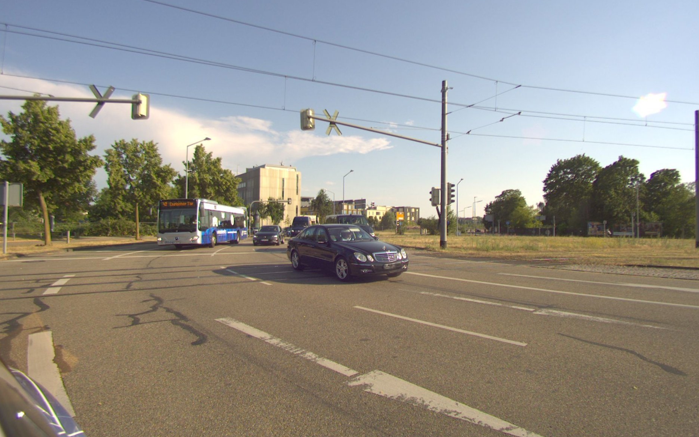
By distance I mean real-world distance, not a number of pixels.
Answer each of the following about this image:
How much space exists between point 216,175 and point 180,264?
29.1m

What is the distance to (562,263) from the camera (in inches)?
555

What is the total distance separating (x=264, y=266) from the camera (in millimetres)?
13641

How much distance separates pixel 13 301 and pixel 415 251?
53.7 feet

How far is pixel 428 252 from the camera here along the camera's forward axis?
62.6ft

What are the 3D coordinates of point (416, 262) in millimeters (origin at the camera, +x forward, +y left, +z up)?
(15005, -2671, -1679)

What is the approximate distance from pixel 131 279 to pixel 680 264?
18.5 metres

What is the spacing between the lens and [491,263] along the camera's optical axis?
14.2 meters

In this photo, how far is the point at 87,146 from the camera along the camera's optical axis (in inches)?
908

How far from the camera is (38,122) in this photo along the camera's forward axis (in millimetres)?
21929

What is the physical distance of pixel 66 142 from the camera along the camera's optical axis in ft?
72.4

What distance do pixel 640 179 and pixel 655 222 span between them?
8.62 metres

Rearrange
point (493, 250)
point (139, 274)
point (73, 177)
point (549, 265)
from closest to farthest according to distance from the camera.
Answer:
point (139, 274)
point (549, 265)
point (493, 250)
point (73, 177)

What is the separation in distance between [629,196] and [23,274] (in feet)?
300

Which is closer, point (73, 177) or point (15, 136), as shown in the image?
point (15, 136)

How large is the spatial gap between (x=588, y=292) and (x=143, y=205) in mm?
36382

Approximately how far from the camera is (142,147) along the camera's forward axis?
33.7m

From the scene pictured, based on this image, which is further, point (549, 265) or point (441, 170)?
point (441, 170)

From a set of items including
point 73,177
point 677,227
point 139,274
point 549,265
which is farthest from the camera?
point 677,227

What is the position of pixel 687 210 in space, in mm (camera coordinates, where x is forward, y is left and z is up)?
(59467, -52632, 1168)

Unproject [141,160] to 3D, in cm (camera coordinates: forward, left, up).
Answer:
(3212, 1807, 491)

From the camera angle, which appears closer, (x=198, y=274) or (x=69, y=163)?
(x=198, y=274)

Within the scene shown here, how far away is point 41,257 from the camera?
1853 centimetres
